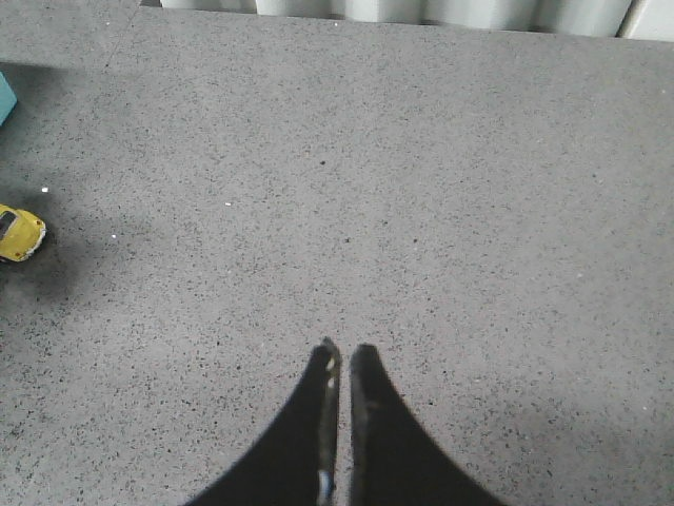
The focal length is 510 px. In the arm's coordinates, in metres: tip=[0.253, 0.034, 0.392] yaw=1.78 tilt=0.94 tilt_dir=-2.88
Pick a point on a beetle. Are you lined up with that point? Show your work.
Beetle: at (19, 235)
Where the gripper would land if lowered vertically: below the picture
Error right in the picture ≈ -0.286 m
Error up in the picture ≈ 0.214 m
Picture right, in the arm's axes = (cos(yaw), sin(yaw)) = (cos(1.78), sin(1.78)) = (-0.208, 0.978)
Picture up, in the arm's axes = (-sin(yaw), cos(yaw)) = (-0.978, -0.208)
Move = error right × picture right + error up × picture up = -0.286 × (-0.208, 0.978) + 0.214 × (-0.978, -0.208) = (-0.150, -0.324) m
Goal = tip + move = (0.253, 0.034) + (-0.150, -0.324) = (0.103, -0.290) m
Distance to move = √((-0.150)² + (-0.324)²) = 0.357 m
Lined up (within 0.02 m)? 0.357 ≥ 0.02, so no
